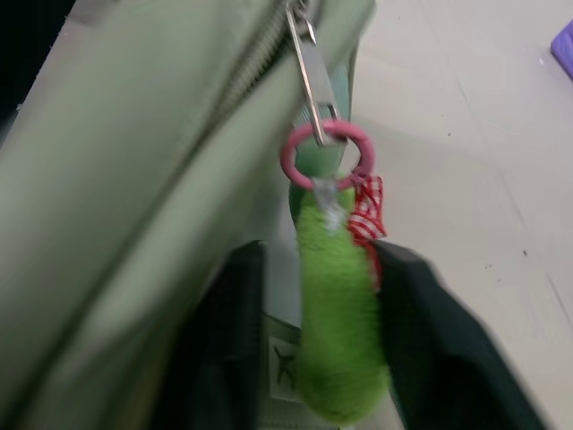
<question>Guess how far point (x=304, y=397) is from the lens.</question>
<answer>86 millimeters.</answer>
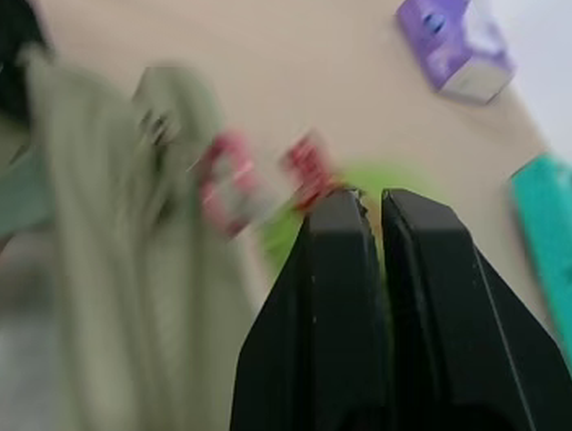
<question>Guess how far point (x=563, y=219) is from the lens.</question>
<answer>556 millimeters.</answer>
